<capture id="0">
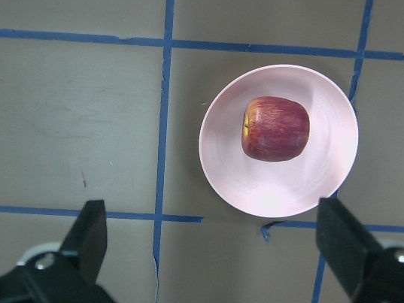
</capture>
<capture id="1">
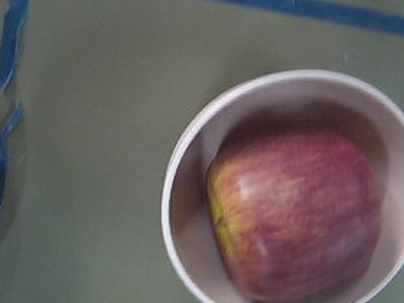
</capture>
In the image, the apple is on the right.
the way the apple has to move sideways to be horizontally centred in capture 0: left.
